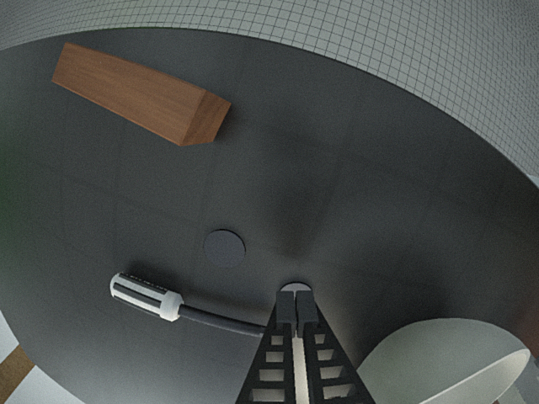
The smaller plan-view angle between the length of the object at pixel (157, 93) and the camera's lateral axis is 28°.
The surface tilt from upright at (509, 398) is 0°.
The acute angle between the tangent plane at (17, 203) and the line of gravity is 90°.
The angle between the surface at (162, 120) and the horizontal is 0°.
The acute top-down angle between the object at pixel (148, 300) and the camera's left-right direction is 13°.
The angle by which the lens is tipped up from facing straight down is 17°.
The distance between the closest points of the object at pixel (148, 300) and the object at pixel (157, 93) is 9.3 cm.
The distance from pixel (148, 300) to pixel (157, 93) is 11.5 cm.
